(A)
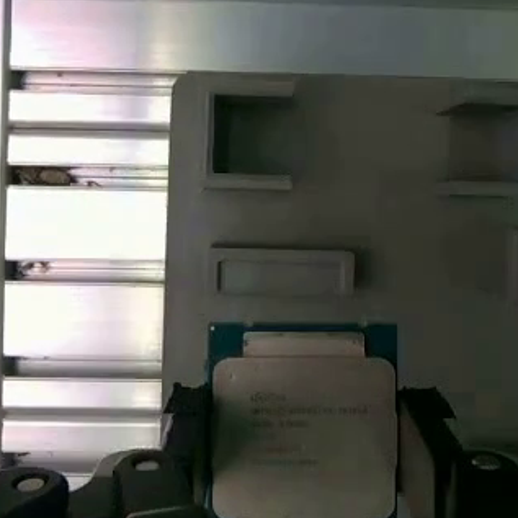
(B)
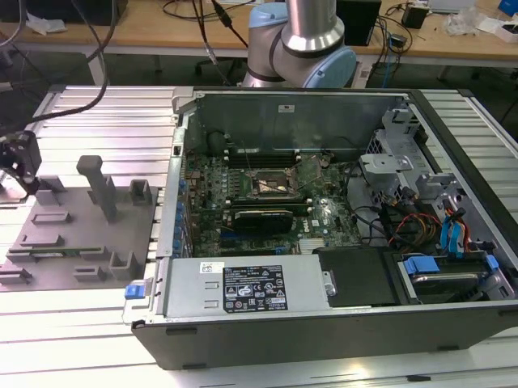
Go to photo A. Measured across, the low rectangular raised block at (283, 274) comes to 0.018 metres.
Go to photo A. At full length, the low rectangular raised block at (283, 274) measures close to 0.054 metres.
